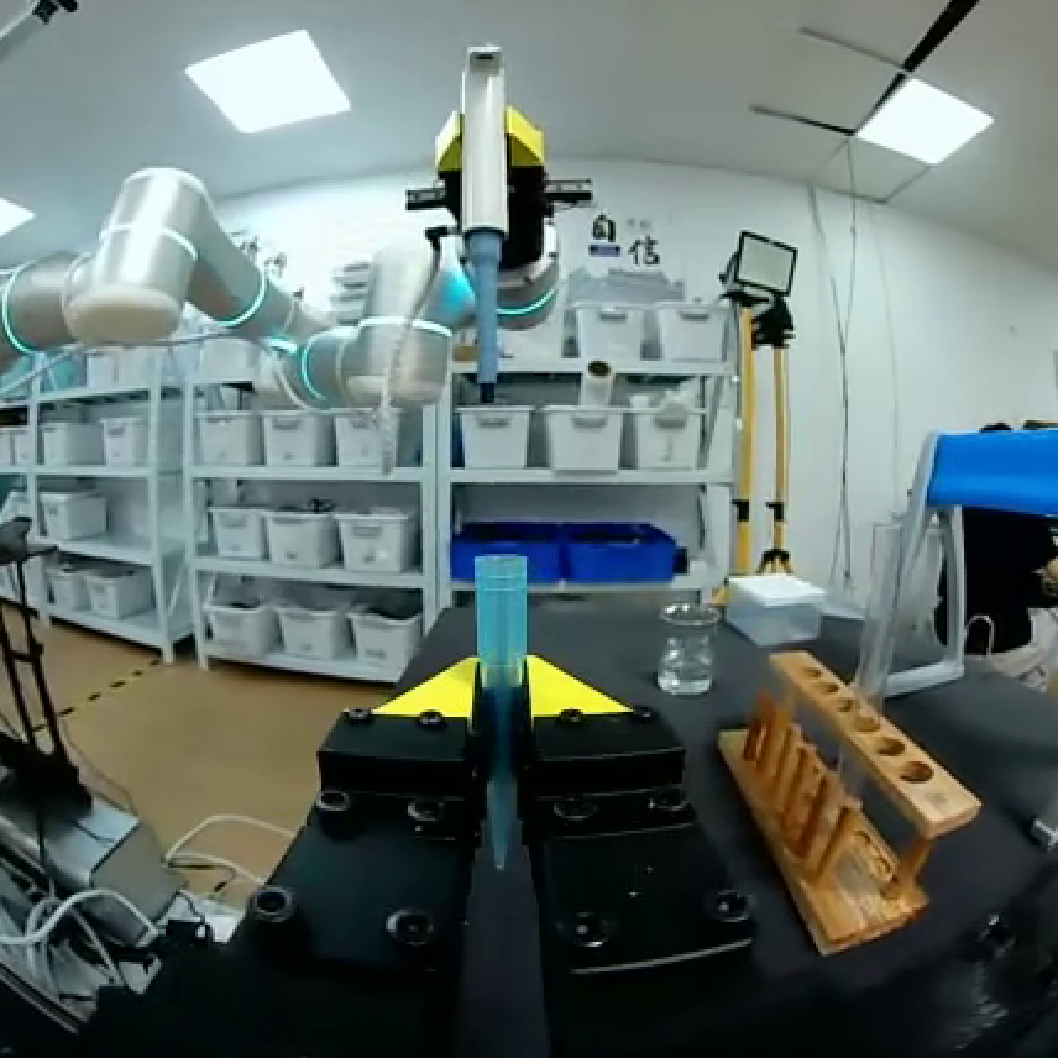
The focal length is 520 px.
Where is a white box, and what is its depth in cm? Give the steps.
Position in the image: (579, 433)
Endpoints: (547, 438), (621, 438)
Apparent size = 621 - 547 = 74 px
Real size ~ 27.0 cm
Depth = focal length * real size / apparent size = 520 * 27.0 / 74 = 189.7 cm
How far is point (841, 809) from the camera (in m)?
0.18
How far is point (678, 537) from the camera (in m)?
2.43
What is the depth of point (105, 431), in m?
2.08
